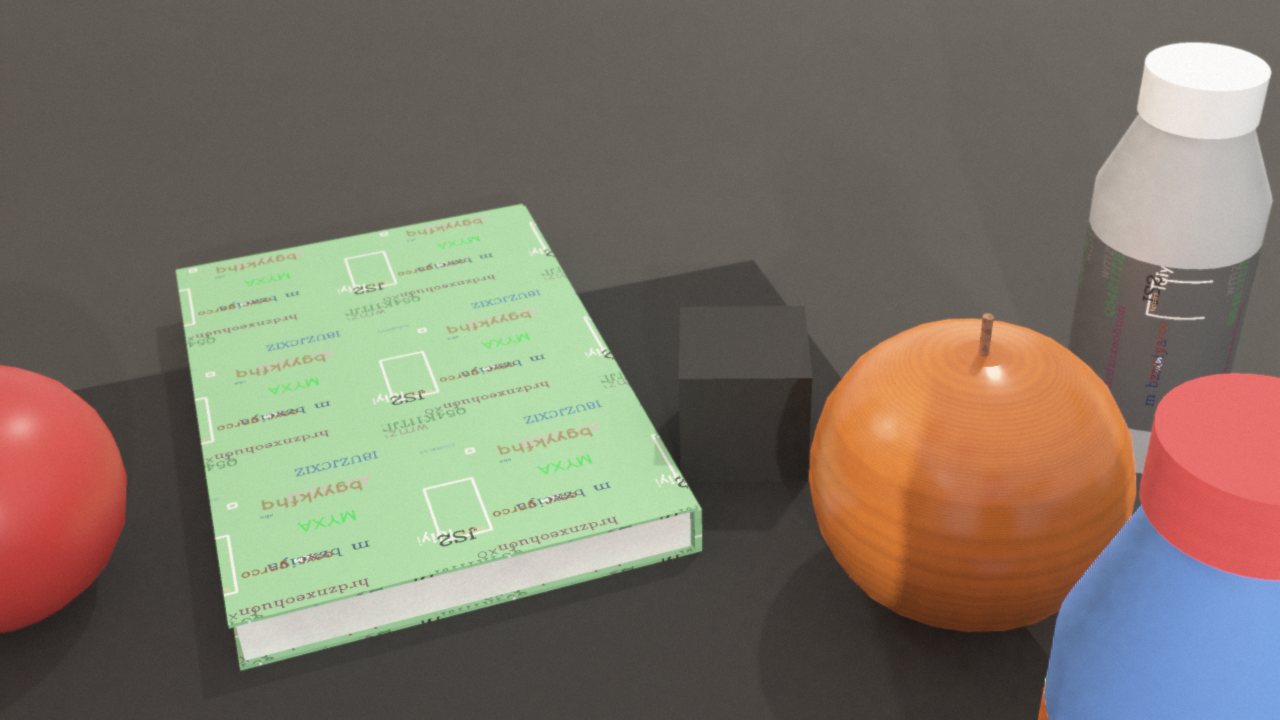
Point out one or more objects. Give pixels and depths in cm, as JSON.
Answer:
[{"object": "bottle", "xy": [1175, 231], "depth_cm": 37.1}]

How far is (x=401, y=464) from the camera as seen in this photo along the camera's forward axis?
40.1cm

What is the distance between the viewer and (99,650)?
0.37 m

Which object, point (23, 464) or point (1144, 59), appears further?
point (1144, 59)

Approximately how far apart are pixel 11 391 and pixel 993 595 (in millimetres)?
240

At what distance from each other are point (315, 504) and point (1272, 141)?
1.349ft

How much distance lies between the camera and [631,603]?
1.231ft

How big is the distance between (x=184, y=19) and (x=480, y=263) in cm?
33.0

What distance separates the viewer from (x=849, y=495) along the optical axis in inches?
13.26

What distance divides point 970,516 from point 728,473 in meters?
0.10

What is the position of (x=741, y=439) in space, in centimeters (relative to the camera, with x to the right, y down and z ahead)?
(2.8, 2.2, 40.5)

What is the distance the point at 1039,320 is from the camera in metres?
0.48

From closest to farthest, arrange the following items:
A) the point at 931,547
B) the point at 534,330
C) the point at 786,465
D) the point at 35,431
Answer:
the point at 931,547 < the point at 35,431 < the point at 786,465 < the point at 534,330

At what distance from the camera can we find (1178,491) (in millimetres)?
198

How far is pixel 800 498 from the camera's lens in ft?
1.34

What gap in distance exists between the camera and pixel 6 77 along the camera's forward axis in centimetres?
67.8

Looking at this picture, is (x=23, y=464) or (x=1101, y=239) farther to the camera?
(x=1101, y=239)

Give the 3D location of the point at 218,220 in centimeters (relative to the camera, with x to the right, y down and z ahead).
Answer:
(-16.2, -5.4, 55.7)
